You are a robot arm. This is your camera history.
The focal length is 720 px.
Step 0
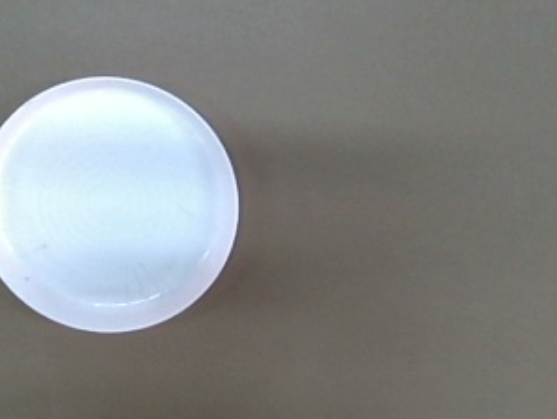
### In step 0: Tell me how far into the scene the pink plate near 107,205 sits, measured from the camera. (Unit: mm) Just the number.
507

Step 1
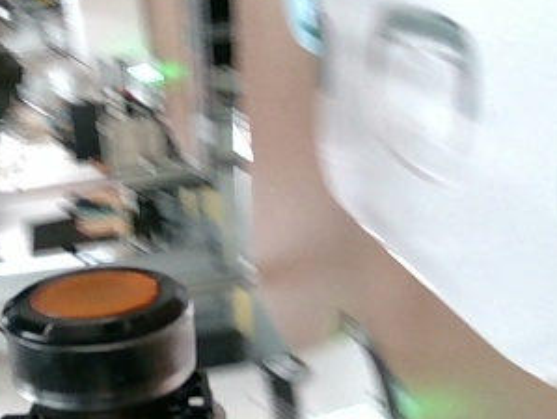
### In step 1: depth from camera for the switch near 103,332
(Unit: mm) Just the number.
128

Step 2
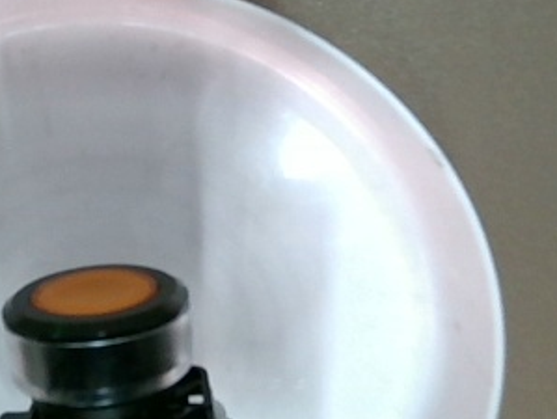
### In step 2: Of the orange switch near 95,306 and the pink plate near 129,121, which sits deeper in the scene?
pink plate

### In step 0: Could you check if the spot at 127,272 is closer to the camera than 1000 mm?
Yes

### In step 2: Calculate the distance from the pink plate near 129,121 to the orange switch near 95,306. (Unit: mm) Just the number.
49

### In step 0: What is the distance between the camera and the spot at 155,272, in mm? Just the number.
523

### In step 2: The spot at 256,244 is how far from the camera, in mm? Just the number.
176

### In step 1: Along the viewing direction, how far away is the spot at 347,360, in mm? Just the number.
974

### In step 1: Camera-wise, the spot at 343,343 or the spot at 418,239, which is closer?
spot at 418,239

